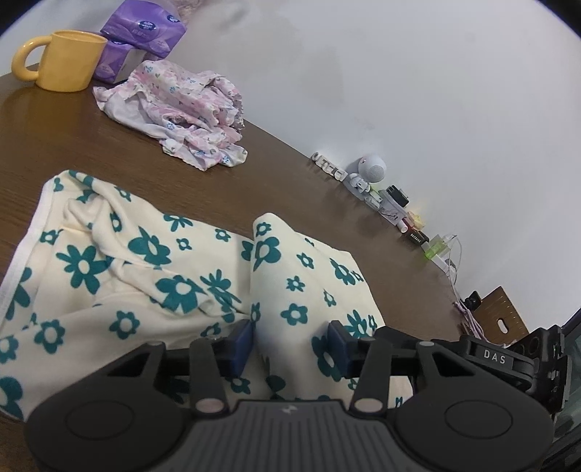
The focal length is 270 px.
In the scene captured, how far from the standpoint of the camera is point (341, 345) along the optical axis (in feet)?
0.368

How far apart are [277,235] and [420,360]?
0.437 ft

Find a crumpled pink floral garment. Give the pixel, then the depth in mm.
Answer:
(185, 108), 289 mm

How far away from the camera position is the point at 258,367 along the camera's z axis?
14.1 cm

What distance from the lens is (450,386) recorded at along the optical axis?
5.9 cm

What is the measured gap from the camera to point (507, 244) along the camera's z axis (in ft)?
3.992

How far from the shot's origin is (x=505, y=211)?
101.3cm

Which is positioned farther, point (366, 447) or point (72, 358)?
point (72, 358)

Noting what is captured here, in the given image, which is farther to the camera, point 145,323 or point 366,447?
point 145,323

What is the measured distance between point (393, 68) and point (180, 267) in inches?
29.41

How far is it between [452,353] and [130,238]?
0.548 feet

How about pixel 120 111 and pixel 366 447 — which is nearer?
pixel 366 447

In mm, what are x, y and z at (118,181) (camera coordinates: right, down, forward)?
(-146, -69, 189)

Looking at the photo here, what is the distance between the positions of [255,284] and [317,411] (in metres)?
0.118

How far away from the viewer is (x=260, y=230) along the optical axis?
19.4 cm

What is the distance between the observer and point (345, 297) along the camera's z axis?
196 millimetres

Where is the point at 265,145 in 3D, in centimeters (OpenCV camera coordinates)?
(-5.1, -24.7, 53.2)

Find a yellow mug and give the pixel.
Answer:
(65,60)

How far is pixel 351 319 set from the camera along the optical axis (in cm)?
18.2
